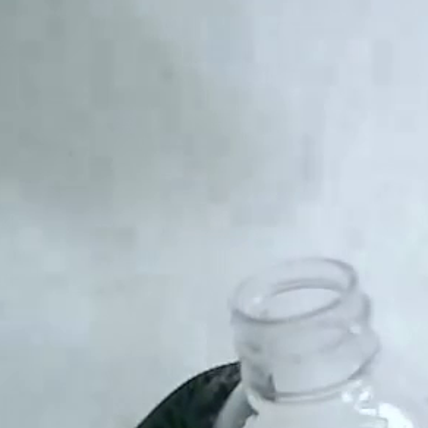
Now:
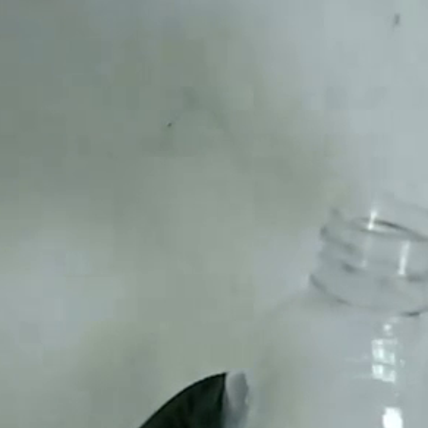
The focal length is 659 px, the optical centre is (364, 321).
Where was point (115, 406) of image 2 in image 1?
out of view
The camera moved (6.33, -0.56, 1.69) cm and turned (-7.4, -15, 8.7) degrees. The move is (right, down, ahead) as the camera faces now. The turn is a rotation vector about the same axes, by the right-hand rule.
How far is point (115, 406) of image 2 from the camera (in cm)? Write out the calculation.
Same point in image 1: out of view, so can't triangulate
Depth by eye ~ 17.4 cm
